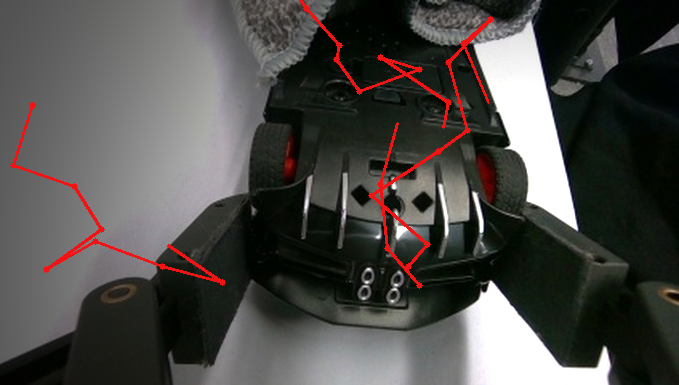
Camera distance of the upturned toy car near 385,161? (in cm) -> 7.8
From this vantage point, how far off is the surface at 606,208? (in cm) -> 22.5
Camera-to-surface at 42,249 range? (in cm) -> 10.6
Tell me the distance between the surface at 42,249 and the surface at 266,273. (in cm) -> 7.8
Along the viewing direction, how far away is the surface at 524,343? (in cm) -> 11.3
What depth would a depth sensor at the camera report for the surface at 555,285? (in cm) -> 7.0
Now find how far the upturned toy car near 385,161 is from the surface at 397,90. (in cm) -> 2.5
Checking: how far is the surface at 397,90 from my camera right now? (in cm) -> 9.2
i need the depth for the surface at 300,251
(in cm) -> 7.4
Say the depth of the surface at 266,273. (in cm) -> 8.2
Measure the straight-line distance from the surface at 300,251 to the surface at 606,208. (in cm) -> 23.7
